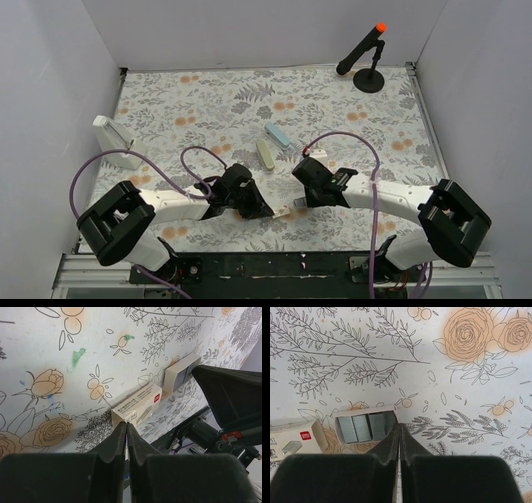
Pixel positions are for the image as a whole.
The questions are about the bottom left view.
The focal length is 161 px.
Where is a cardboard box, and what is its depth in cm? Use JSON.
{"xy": [137, 405], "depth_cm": 14.7}
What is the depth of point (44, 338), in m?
0.078
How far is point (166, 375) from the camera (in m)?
0.181
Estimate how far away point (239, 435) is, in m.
0.166
